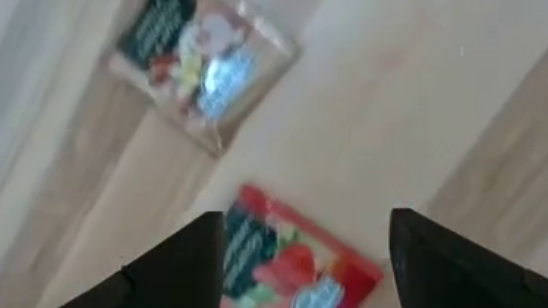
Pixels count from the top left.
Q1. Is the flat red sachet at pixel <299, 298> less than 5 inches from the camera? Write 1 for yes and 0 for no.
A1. 0

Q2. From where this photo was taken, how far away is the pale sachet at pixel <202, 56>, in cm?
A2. 21.5 centimetres.

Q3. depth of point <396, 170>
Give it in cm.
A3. 21.0 centimetres.

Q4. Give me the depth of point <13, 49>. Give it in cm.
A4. 24.1 centimetres.

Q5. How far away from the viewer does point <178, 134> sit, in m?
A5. 0.229 metres.

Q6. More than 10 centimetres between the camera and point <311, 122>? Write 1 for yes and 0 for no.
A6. 1

